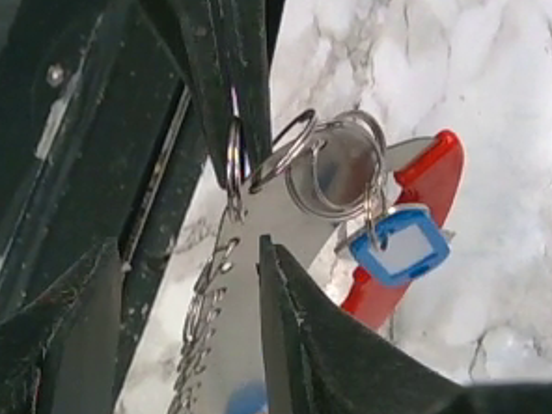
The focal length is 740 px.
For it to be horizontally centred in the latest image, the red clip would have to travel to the left.
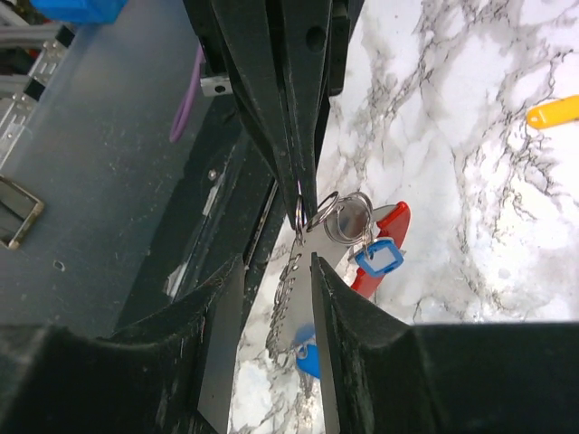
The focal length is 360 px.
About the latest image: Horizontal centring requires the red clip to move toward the left.
